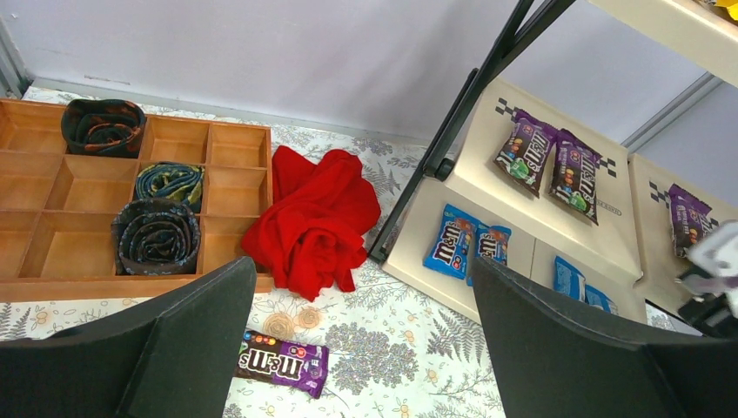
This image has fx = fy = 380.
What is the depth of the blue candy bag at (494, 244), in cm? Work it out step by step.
True size ≈ 5.4 cm
Endpoints: (475, 241), (507, 246)
Size in pixels = √((507 − 475)² + (246 − 241)²) = 32 px
Depth = focal length × true size / size in pixels = 380 × 5.4 / 32 = 64.1 cm
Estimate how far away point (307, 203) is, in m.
0.51
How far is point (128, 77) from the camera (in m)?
0.60
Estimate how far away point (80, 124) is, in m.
0.49
